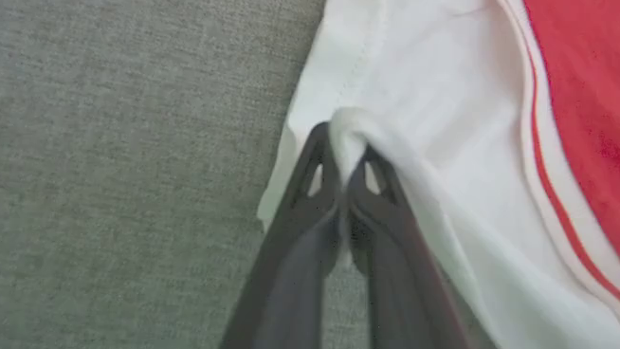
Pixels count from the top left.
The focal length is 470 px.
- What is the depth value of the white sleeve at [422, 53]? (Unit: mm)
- About 133 mm
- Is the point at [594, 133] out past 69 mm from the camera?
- Yes
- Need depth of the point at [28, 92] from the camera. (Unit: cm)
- About 11.5 cm
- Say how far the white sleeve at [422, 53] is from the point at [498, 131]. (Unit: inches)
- About 1.3 in
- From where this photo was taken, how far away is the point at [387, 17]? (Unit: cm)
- About 12.5 cm
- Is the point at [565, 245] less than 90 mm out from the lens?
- No
